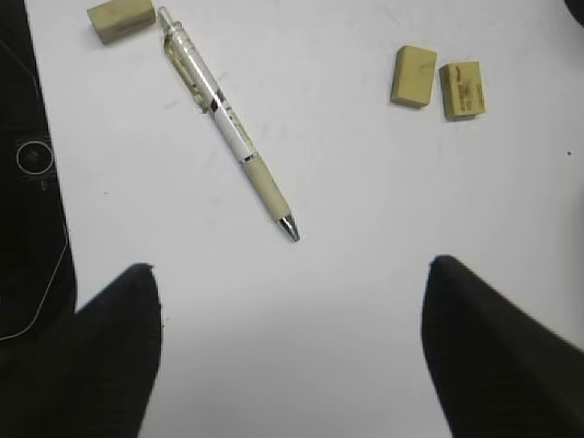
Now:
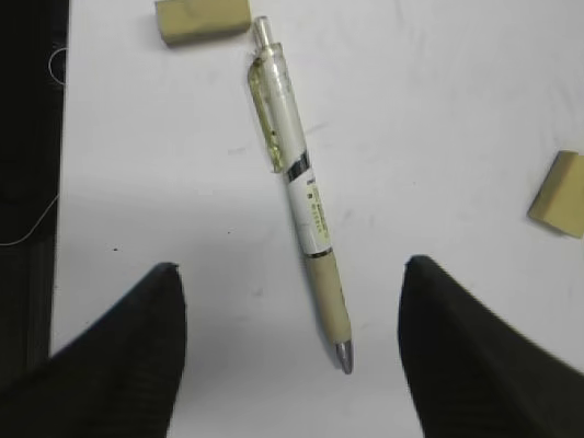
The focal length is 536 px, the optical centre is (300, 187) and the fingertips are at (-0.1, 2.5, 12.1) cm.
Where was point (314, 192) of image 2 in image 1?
[233, 115]
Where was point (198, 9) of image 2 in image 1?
[117, 8]
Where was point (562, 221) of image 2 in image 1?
[411, 94]
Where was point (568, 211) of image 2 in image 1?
[413, 87]
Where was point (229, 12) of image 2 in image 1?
[137, 5]
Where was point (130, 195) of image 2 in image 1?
[106, 151]
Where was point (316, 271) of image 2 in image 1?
[250, 170]
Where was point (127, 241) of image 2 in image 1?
[112, 184]
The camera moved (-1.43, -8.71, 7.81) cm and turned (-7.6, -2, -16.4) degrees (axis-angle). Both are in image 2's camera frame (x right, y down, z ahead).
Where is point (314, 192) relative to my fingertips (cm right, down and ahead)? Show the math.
In image 1: (233, 115)
Lens distortion: small
Corrected for the turn = (233, 115) rotated by (7.6, 2, 16.4) degrees = (284, 28)
Shift in y = 28 − 192 = -164 px
Pixels from centre = 28 − 187 = -159 px
Depth = (focal length × move down − pixels from centre × move ahead) ÷ shift = (536 × (-8.71) − (-159) × 7.81) ÷ (-164) = (-4668.56 − (-1241.79)) ÷ (-164) = -3426.77 ÷ (-164) = 20.9 cm
Right of the camera = (x − centre x) × depth ÷ focal length = (314 − 300) × 20.9 ÷ 536 = 0.5 cm
Down from the camera = (y − centre y) × depth ÷ focal length = (192 − 187) × 20.9 ÷ 536 = 0.2 cm
From the fingertips = (right, down, depth) − fingertips = (0.5, 0.2, 20.9) − (-0.1, 2.5, 12.1) = (0.6, -2.3, 8.8) cm
Would the fingertips close on that exact spot? no
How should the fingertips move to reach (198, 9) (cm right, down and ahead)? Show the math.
In image 1: (117, 8)
Lens distortion: small
Corrected for the turn = (117, 8) rotated by (7.6, 2, 16.4) degrees = (198, -117)
Shift in y = -117 − 9 = -126 px
Pixels from centre = -117 − 187 = -304 px
Depth = (focal length × move down − pixels from centre × move ahead) ÷ shift = (536 × (-8.71) − (-304) × 7.81) ÷ (-126) = (-4668.56 − (-2374.24)) ÷ (-126) = -2294.32 ÷ (-126) = 18.2 cm
Right of the camera = (x − centre x) × depth ÷ focal length = (198 − 300) × 18.2 ÷ 536 = -3.5 cm
Down from the camera = (y − centre y) × depth ÷ focal length = (9 − 187) × 18.2 ÷ 536 = -6.0 cm
From the fingertips = (right, down, depth) − fingertips = (-3.5, -6.0, 18.2) − (-0.1, 2.5, 12.1) = (-3.4, -8.5, 6.1) cm
Would the fingertips close on that exact spot? no
